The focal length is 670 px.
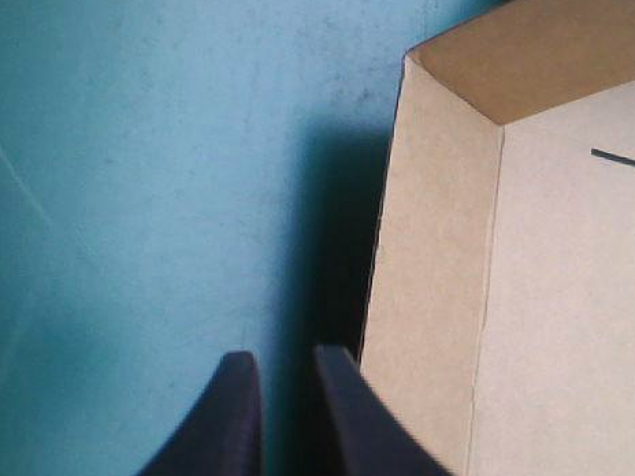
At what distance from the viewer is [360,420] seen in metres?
0.092

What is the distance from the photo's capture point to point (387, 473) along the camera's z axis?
7.9cm

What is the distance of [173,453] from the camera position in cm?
8.2

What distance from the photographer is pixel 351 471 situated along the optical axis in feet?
0.263
